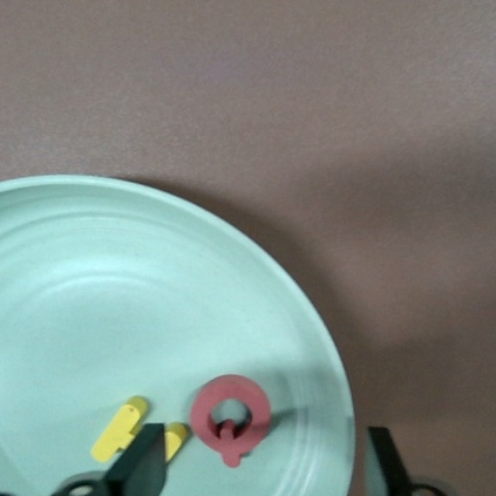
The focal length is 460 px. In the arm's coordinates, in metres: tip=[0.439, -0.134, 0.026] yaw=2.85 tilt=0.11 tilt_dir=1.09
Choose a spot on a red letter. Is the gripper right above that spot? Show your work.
Red letter: at (230, 416)
Spot straight below the gripper: (270, 424)
Gap right in the image: about -0.018 m
Gap up in the image: about 0.001 m
Image right, in the arm's axes = (cos(yaw), sin(yaw)) = (cos(2.85), sin(2.85)) = (-0.958, 0.287)
Image up, in the arm's axes = (-sin(yaw), cos(yaw)) = (-0.287, -0.958)
Move = gap right * image right + gap up * image up = -0.018 * (-0.958, 0.287) + 0.001 * (-0.287, -0.958) = (0.017, -0.006) m
New position = tip + move = (0.439, -0.134) + (0.017, -0.006) = (0.456, -0.140) m
Distance to move = sqrt(0.017^2 + (-0.006)^2) = 0.018 m
Lined up (within 0.02 m)? 0.018 < 0.02, so yes
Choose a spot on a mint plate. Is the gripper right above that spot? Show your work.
Mint plate: at (80, 293)
Spot straight below the gripper: (270, 424)
Gap right in the image: about -0.077 m
Gap up in the image: about 0.055 m
Image right, in the arm's axes = (cos(yaw), sin(yaw)) = (cos(2.85), sin(2.85)) = (-0.958, 0.287)
Image up, in the arm's axes = (-sin(yaw), cos(yaw)) = (-0.287, -0.958)
Move = gap right * image right + gap up * image up = -0.077 * (-0.958, 0.287) + 0.055 * (-0.287, -0.958) = (0.058, -0.075) m
New position = tip + move = (0.439, -0.134) + (0.058, -0.075) = (0.497, -0.209) m
Distance to move = sqrt(0.058^2 + (-0.075)^2) = 0.095 m
Lined up (within 0.02 m)? 0.095 >= 0.02, so no
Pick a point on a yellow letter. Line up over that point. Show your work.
Yellow letter: at (124, 428)
Spot straight below the gripper: (270, 424)
Gap right in the image: about -0.061 m
Gap up in the image: about -0.002 m
Image right, in the arm's axes = (cos(yaw), sin(yaw)) = (cos(2.85), sin(2.85)) = (-0.958, 0.287)
Image up, in the arm's axes = (-sin(yaw), cos(yaw)) = (-0.287, -0.958)
Move = gap right * image right + gap up * image up = -0.061 * (-0.958, 0.287) + (-0.002) * (-0.287, -0.958) = (0.059, -0.016) m
New position = tip + move = (0.439, -0.134) + (0.059, -0.016) = (0.498, -0.150) m
Distance to move = sqrt(0.059^2 + (-0.016)^2) = 0.061 m
Lined up before the move (within 0.02 m)? 0.061 >= 0.02, so no
